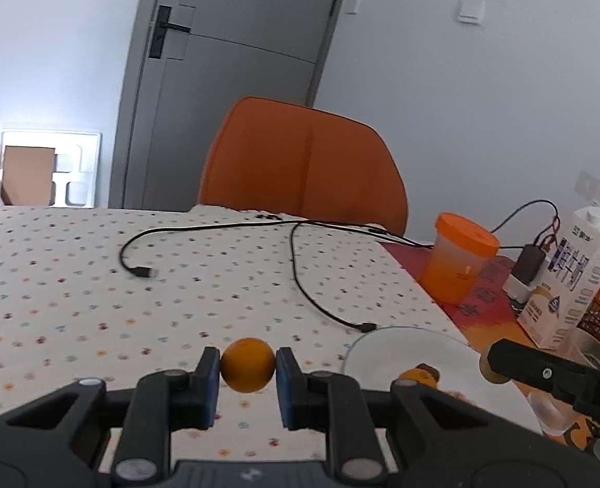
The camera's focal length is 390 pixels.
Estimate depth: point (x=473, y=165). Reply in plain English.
The distance from the camera to point (x=473, y=165) is 40.6 in.
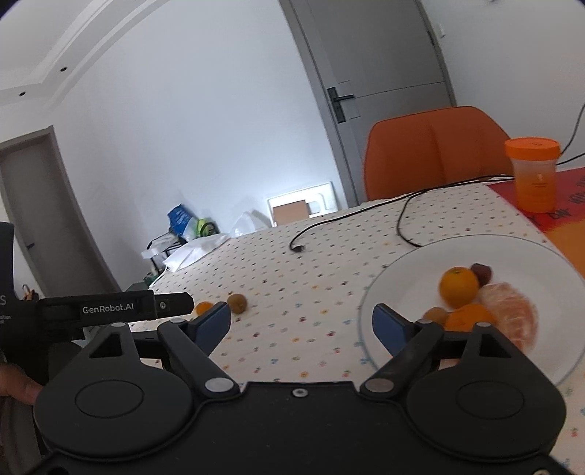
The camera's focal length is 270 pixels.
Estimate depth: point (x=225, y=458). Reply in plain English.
The distance from the camera to point (x=225, y=458) is 1.4 in.
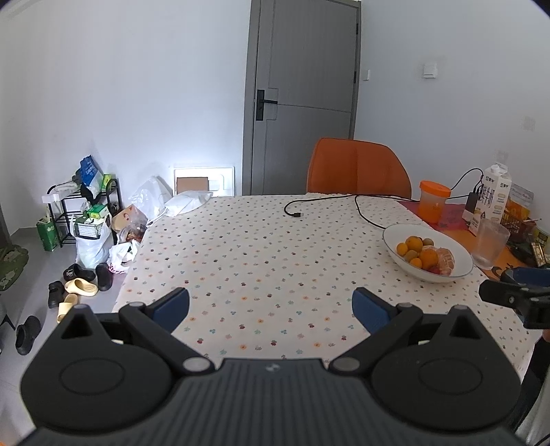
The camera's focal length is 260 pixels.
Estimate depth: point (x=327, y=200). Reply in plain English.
The distance from the camera to point (x=327, y=200) is 29.8 in.
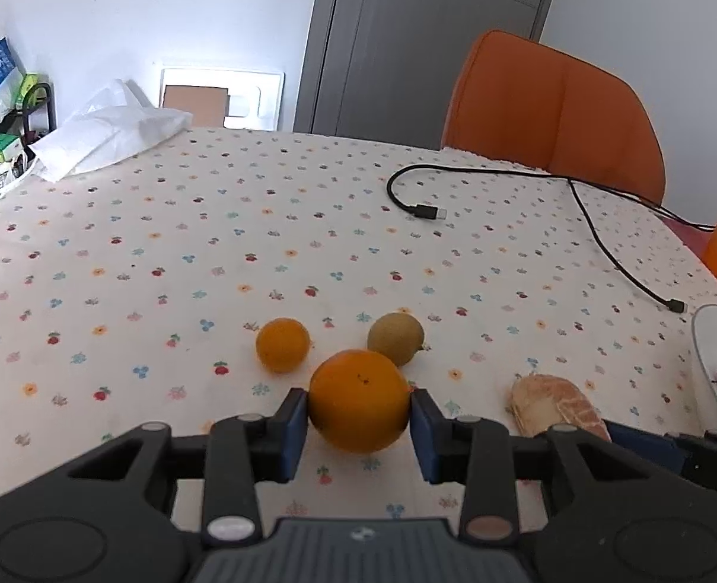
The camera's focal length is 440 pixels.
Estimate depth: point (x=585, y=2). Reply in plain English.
The distance from the camera to point (x=585, y=2) is 46.3 in.
